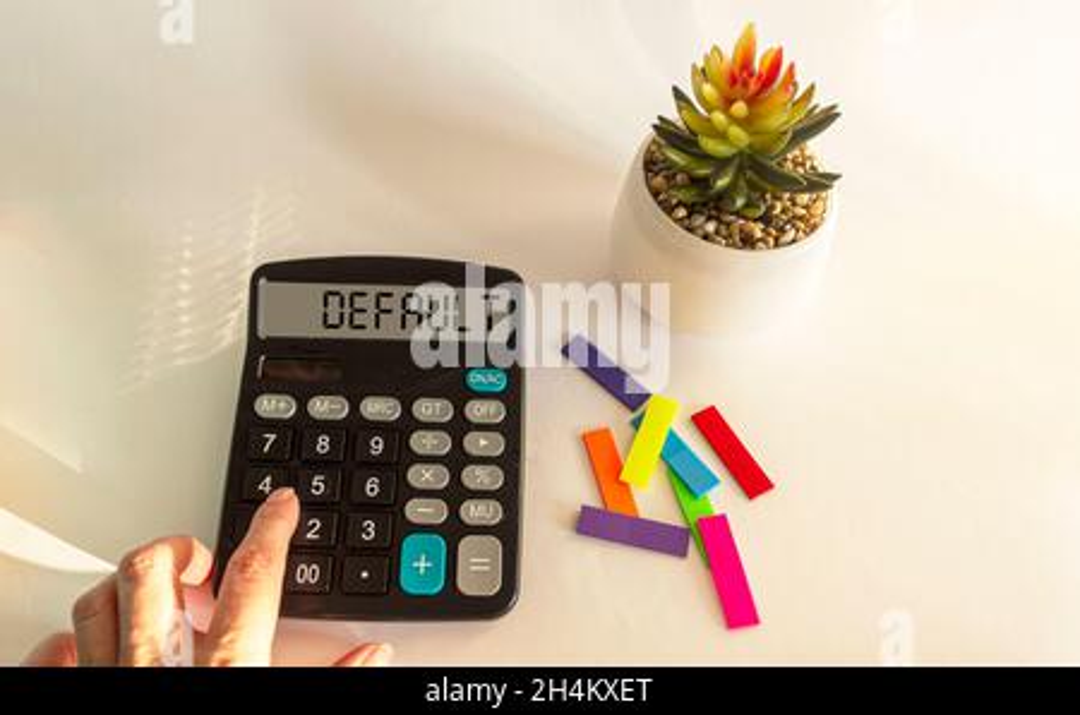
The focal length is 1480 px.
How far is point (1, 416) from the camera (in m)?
0.612
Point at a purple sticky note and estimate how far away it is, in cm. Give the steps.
Location: (634, 531)
Edges: (579, 519), (687, 543)
Size in the image = √((687 − 579)² + (543 − 519)²) = 111 px
Real size ≈ 4.5 cm
Distance from the camera = focal length × real size ÷ size in the image = 1480 × 4.5 ÷ 111 = 60.0 cm
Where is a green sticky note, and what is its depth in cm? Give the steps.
Location: (692, 509)
Edges: (670, 469), (706, 565)
Size in the image = √((706 − 670)² + (565 − 469)²) = 103 px
Real size ≈ 4.2 cm
Distance from the camera = focal length × real size ÷ size in the image = 1480 × 4.2 ÷ 103 = 60.3 cm
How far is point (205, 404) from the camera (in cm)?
61.9
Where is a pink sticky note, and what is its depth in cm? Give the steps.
Location: (728, 572)
Edges: (709, 517), (745, 627)
Size in the image = √((745 − 709)² + (627 − 517)²) = 116 px
Real size ≈ 4.6 cm
Distance from the camera = focal length × real size ÷ size in the image = 1480 × 4.6 ÷ 116 = 58.7 cm
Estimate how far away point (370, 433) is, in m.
0.600
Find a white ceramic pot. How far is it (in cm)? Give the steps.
Location: (714, 267)
Edges: (613, 233), (810, 301)
Size in the image = √((810 − 613)² + (301 − 233)²) = 208 px
Real size ≈ 8.6 cm
Distance from the camera = focal length × real size ÷ size in the image = 1480 × 8.6 ÷ 208 = 61.2 cm
